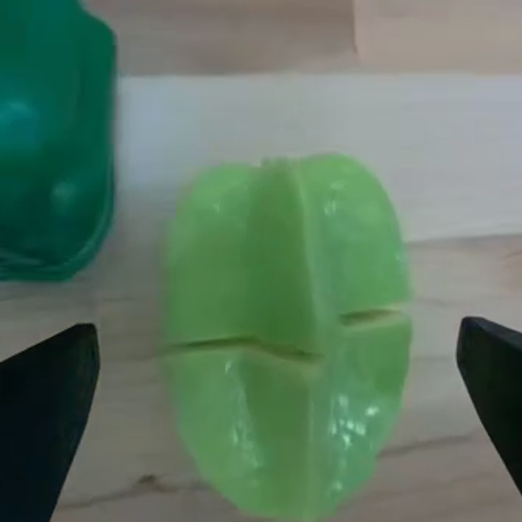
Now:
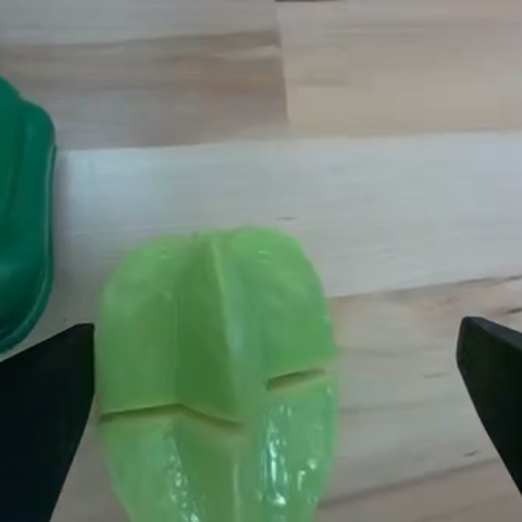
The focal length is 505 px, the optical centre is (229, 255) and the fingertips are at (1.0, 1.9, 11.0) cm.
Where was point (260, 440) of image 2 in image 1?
[332, 379]
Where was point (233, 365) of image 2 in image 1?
[310, 295]
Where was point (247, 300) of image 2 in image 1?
[323, 230]
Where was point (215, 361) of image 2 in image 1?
[292, 289]
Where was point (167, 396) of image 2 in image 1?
[235, 329]
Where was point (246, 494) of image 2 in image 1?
[314, 434]
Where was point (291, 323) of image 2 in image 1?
[367, 259]
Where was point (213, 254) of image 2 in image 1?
[293, 175]
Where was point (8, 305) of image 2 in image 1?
[70, 227]
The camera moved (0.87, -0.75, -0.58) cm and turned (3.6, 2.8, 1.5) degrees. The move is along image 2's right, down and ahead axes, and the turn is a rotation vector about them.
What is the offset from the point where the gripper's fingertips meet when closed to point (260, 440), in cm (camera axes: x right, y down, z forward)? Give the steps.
In image 1: (332, 379)
Lens distortion: small
Without the rotation = (332, 379) rotated by (-3.6, -2.8, -1.5) degrees = (312, 409)
Disparity in x = 312 - 260 = 52 px
Pixels from centre = 312 - 229 = 83 px
Depth = (focal length · move right - pixels from centre · move ahead) / disparity = (505 · 0.87 - 83 · (-0.58)) / 52 = (439.35 - (-48.14)) / 52 = 487.49 / 52 = 9.4 cm
Right of the camera = (x - centre x) · depth / focal length = (260 - 229) · 9.4 / 505 = 0.6 cm
Down from the camera = (y - centre y) · depth / focal length = (440 - 255) · 9.4 / 505 = 3.4 cm
Offset = (right, down, depth) - fingertips = (0.6, 3.4, 9.4) - (1.0, 1.9, 11.0) = (-0.4, 1.5, -1.6) cm
Between the fingers? yes
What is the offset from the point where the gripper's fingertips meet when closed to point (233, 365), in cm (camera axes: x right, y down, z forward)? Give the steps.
In image 1: (310, 295)
Lens distortion: small
Without the rotation = (310, 295) rotated by (-3.6, -2.8, -1.5) degrees = (287, 325)
Disparity in x = 287 - 233 = 54 px
Pixels from centre = 287 - 229 = 58 px
Depth = (focal length · move right - pixels from centre · move ahead) / disparity = (505 · 0.87 - 58 · (-0.58)) / 54 = (439.35 - (-33.64)) / 54 = 472.99 / 54 = 8.8 cm
Right of the camera = (x - centre x) · depth / focal length = (233 - 229) · 8.8 / 505 = 0.1 cm
Down from the camera = (y - centre y) · depth / focal length = (365 - 255) · 8.8 / 505 = 1.9 cm
Offset = (right, down, depth) - fingertips = (0.1, 1.9, 8.8) - (1.0, 1.9, 11.0) = (-0.9, 0.0, -2.2) cm
Between the fingers? yes
